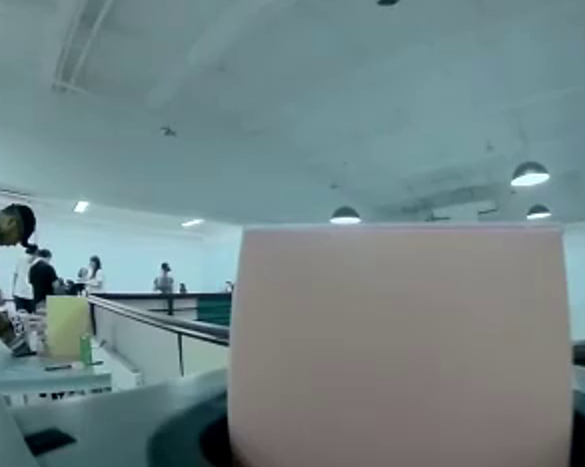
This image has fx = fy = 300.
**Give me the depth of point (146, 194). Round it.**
Approximately 4.9 metres

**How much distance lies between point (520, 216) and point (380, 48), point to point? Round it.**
Approximately 4.7 metres

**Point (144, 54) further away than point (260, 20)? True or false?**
True

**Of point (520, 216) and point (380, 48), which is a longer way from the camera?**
Point (520, 216)

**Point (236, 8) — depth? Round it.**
Approximately 2.5 metres

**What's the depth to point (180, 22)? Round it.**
Approximately 2.7 metres

